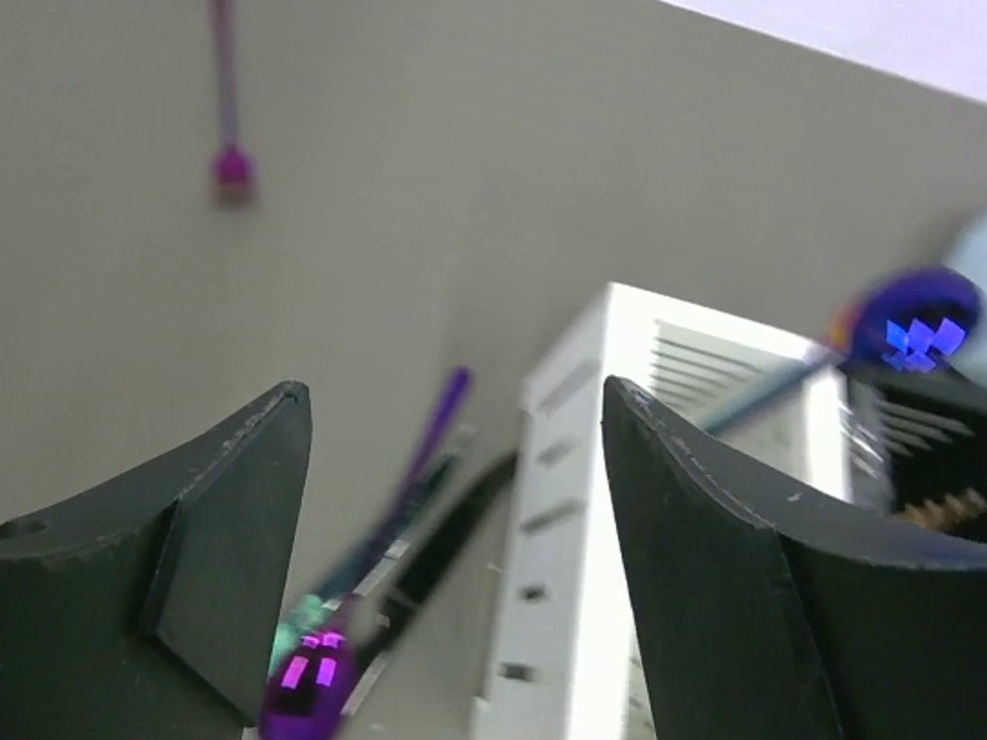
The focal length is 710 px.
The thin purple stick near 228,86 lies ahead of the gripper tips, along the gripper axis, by 335 mm.
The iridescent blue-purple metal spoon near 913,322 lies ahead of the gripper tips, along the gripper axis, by 101 mm.
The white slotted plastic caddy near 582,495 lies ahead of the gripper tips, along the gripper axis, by 43 mm.
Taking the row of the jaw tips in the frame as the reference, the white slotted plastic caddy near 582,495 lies below it.
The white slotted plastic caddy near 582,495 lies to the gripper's right.
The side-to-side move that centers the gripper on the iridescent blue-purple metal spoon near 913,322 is 188 mm to the right.
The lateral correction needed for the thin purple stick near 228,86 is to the left.
